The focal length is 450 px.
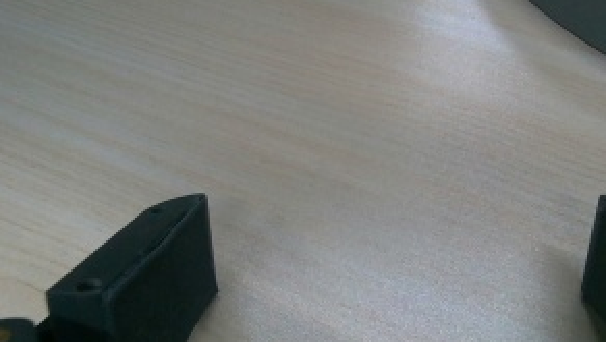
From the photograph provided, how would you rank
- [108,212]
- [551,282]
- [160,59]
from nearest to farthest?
[551,282] → [108,212] → [160,59]

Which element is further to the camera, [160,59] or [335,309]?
[160,59]

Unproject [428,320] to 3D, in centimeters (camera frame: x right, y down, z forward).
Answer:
(2.9, 3.4, 9.9)

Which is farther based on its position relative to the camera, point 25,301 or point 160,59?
point 160,59

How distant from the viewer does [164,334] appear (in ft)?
0.241

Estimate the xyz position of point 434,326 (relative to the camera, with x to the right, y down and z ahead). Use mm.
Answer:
(30, 35, 98)

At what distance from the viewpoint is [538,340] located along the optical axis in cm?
9.3

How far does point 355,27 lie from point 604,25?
0.256 ft

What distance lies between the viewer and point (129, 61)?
0.501 feet

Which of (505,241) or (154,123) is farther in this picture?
(154,123)

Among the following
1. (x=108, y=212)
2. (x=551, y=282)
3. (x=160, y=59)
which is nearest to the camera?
(x=551, y=282)

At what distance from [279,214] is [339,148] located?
2.6 cm

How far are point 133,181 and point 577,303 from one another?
0.382 ft

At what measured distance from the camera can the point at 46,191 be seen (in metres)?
0.129

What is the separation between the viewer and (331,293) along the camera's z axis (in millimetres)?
105

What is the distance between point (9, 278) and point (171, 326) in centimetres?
6.3

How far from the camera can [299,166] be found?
12.5cm

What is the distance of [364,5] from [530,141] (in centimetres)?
7.5

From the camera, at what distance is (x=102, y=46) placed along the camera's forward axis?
15.8cm

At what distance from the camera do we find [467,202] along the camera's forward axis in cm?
11.3

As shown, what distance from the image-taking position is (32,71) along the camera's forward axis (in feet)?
0.507

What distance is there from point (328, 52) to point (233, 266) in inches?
2.96

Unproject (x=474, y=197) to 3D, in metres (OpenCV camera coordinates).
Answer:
(0.045, 0.007, 0.114)
